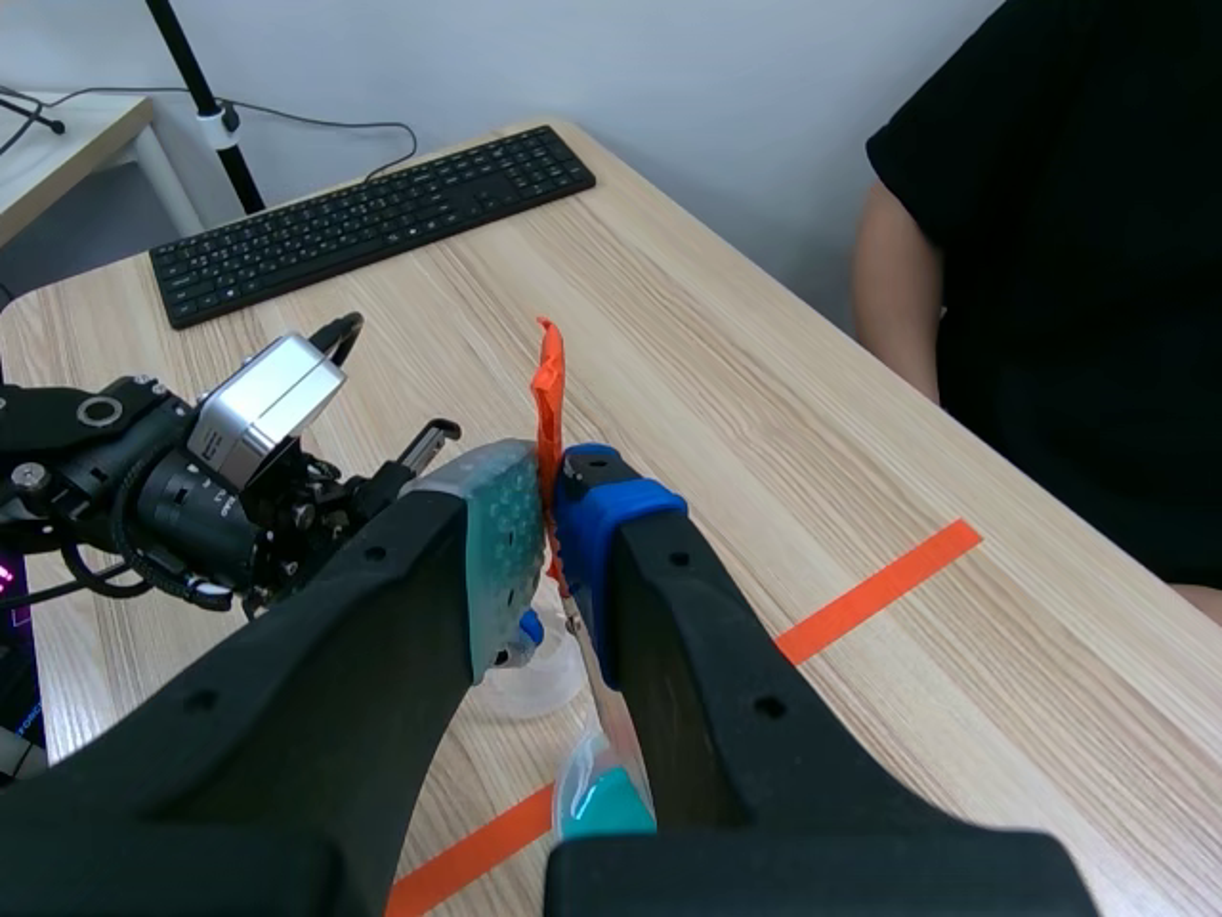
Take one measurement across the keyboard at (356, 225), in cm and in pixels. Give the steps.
Real span: about 41.6 cm
Endpoints: (161, 291), (574, 153)
Apparent span = sqrt((574 - 161)^2 + (291 - 153)^2) = 435 px
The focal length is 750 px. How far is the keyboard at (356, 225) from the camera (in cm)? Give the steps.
Distance = focal length * real span / apparent span = 750 * 41.6 / 435 = 71.7 cm
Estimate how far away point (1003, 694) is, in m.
0.418
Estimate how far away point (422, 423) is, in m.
0.568
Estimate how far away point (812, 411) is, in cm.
55.8
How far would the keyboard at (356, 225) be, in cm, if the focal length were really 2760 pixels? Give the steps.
Distance = focal length * real span / apparent span = 2760 * 41.6 / 435 = 263.9 cm
